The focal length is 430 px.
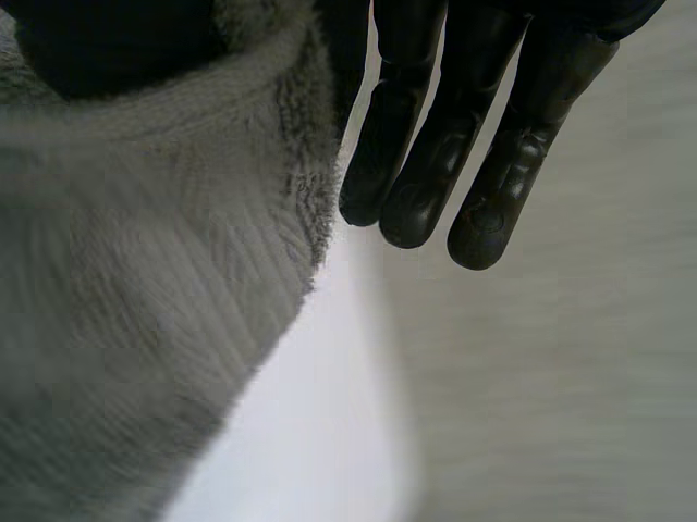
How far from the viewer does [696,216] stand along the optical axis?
48.3 centimetres
